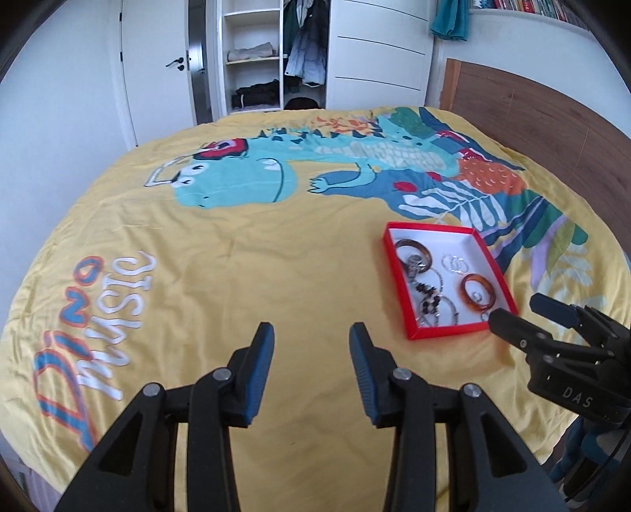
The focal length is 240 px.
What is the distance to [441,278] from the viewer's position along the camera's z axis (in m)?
0.371

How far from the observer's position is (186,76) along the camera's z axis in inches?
45.27

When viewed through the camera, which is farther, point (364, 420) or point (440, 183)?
point (440, 183)

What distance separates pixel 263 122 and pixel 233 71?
914 millimetres

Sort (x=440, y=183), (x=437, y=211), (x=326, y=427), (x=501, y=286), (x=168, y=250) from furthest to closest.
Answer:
(x=440, y=183), (x=437, y=211), (x=168, y=250), (x=501, y=286), (x=326, y=427)

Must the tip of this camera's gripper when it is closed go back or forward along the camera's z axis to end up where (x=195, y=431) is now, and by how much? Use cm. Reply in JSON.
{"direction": "back", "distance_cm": 8.1}

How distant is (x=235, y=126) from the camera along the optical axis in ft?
2.953

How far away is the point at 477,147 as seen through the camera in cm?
68.9

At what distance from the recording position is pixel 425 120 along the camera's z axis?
87.2 cm

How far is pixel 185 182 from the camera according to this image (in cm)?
56.5

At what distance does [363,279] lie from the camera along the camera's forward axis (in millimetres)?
366

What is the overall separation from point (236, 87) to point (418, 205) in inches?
67.89

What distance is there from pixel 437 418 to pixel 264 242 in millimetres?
386

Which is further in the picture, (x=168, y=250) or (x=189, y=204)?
(x=189, y=204)

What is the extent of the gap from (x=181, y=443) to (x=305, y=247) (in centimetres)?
35.1

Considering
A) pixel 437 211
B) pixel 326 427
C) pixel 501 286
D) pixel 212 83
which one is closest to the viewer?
pixel 326 427

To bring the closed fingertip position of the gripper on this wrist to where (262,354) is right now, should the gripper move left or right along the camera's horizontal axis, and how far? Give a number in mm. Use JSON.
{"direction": "left", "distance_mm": 20}

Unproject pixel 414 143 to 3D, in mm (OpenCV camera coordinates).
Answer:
(404, -482, 809)

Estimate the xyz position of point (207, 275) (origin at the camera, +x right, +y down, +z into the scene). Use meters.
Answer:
(-0.168, 0.016, 0.362)

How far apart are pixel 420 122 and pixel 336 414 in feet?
3.747

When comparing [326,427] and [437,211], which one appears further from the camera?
[437,211]

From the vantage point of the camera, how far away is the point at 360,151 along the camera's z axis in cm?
69.6

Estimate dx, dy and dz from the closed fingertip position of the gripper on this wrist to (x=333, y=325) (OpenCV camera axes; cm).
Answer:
(2.8, 4.4, 18.3)

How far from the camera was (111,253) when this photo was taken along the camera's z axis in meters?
0.380

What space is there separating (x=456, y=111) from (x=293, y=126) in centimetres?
103.6

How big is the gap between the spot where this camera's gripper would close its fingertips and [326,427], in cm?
16.9

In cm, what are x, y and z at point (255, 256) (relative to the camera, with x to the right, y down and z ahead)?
(-9.4, -1.4, 39.4)
